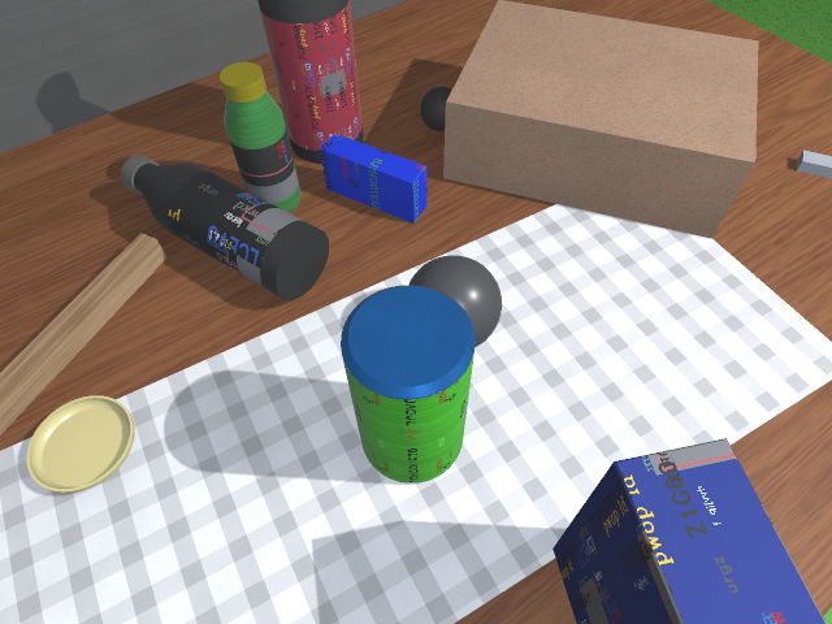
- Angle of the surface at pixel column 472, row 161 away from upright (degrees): 0 deg
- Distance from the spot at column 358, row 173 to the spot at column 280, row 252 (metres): 0.114m
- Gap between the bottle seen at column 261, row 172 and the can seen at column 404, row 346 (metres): 0.199m
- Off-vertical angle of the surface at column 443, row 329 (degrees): 90 deg
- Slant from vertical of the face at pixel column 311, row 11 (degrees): 0 deg
